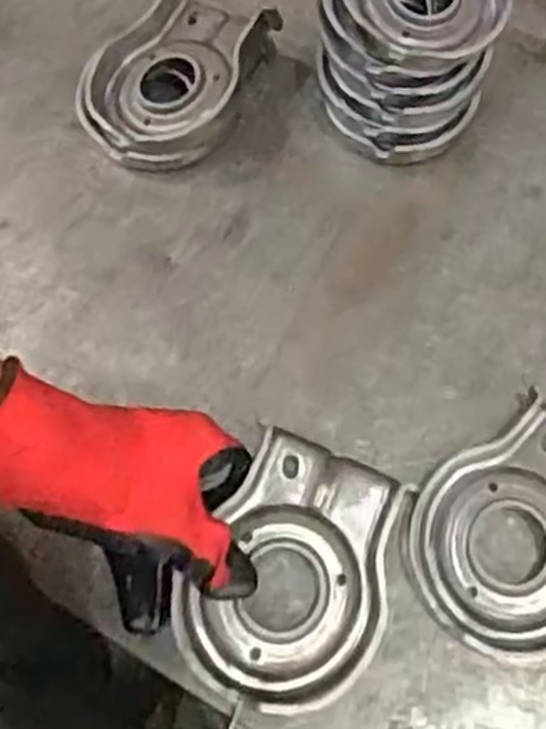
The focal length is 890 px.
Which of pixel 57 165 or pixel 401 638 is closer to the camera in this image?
pixel 401 638

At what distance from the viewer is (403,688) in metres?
0.480

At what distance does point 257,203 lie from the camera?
57.7 cm

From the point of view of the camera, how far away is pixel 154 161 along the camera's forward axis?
576 millimetres

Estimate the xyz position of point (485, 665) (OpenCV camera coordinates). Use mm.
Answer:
(110, 149, 482)

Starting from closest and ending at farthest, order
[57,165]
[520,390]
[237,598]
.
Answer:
[237,598], [520,390], [57,165]

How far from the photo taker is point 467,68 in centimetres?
50.9

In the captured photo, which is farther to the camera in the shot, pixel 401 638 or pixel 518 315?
pixel 518 315

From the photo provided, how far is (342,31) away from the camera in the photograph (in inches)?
19.49

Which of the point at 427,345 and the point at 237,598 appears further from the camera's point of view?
the point at 427,345

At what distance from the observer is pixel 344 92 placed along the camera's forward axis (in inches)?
21.06

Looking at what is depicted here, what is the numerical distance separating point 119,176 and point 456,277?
0.232 m

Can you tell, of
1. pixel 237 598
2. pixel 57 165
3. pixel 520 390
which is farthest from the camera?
pixel 57 165

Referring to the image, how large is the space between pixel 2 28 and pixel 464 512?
0.469m

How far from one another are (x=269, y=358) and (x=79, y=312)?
0.387 feet

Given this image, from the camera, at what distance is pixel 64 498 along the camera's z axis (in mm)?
408

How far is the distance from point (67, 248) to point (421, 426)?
24.6 cm

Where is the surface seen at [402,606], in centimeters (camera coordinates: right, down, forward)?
(6.9, 12.1, 48.9)

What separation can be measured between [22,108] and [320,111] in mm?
204

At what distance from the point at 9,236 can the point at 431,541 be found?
318 millimetres

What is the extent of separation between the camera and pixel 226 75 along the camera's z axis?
1.894ft

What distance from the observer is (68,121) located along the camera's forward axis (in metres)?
0.605

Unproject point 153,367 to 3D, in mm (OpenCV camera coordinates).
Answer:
(-69, -1, 541)
